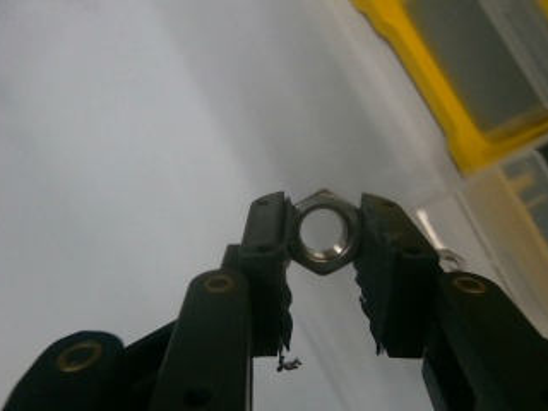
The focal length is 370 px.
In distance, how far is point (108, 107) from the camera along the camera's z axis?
249 millimetres

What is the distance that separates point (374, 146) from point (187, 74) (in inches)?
5.34

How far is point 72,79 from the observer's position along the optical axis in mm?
250

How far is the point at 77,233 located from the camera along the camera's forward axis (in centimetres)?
23.9

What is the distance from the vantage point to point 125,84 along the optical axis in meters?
0.251

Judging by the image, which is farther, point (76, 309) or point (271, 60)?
point (271, 60)

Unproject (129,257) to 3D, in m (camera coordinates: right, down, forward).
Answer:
(-0.092, 0.033, 0.238)

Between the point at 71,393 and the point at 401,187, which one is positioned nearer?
the point at 71,393

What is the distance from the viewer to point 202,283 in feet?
0.241

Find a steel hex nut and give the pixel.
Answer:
(321,233)

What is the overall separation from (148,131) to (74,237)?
0.271 ft

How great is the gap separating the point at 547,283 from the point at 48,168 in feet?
1.077

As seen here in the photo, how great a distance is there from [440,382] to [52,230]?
24.3 centimetres

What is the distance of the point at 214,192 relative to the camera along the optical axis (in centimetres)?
24.5

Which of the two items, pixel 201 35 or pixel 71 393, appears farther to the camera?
pixel 201 35

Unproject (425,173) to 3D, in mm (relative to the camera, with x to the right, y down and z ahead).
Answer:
(103, -22, 250)

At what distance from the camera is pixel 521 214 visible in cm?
23.0

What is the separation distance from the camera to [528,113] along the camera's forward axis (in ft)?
0.605
